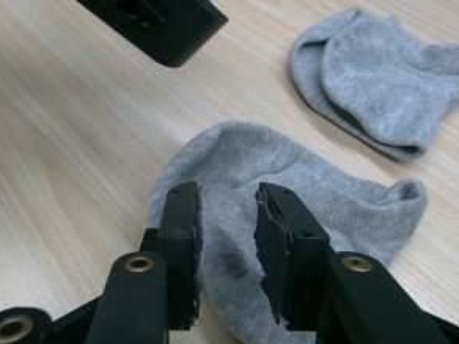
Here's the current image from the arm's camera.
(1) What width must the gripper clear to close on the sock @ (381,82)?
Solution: 83 millimeters
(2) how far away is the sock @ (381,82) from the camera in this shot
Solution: 160 millimeters
